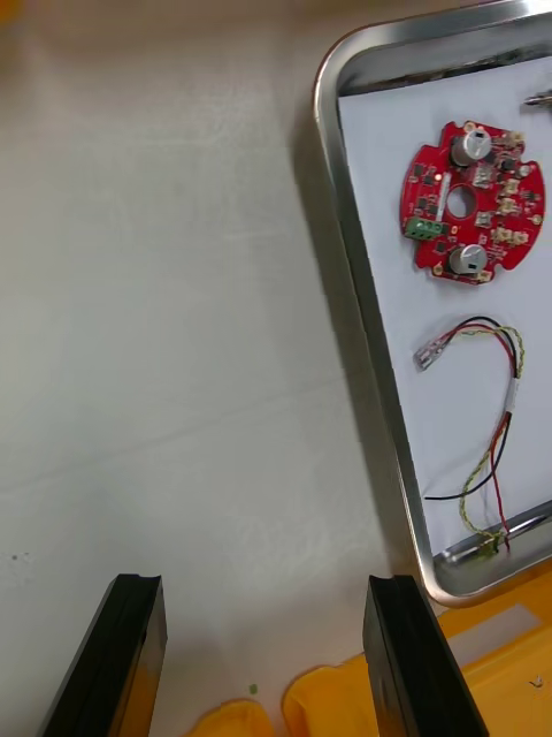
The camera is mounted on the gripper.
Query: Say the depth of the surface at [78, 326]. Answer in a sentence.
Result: The camera is 23.6 cm from the surface at [78, 326].
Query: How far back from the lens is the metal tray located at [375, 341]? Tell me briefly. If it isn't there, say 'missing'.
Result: 25.3 cm, roughly.
